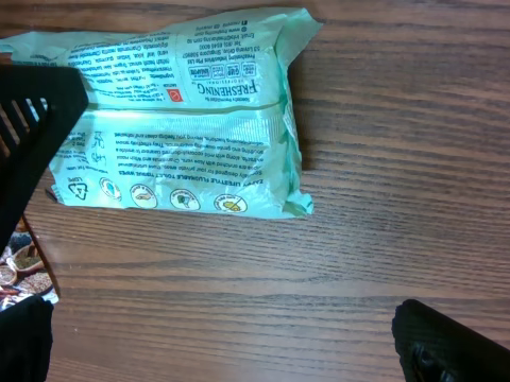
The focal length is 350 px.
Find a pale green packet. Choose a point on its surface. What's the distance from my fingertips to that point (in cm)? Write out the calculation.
Where the fingertips would meet: pixel (230, 316), depth ≈ 9.5 cm
Pale green packet: pixel (182, 127), depth ≈ 12.4 cm
Forward = object depth - fingertip depth = 12.4 - 9.5 = 2.9 cm
Right of the fingertips ≈ -1.7 cm
Down from the fingertips ≈ -5.7 cm
Total distance = sqrt(forward^2 + right^2 + down^2) = sqrt(2.9^2 + (-1.7)^2 + (-5.7)^2) = 6.6 cm
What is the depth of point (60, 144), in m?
0.121
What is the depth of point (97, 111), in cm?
13.3
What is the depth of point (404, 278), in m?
0.165
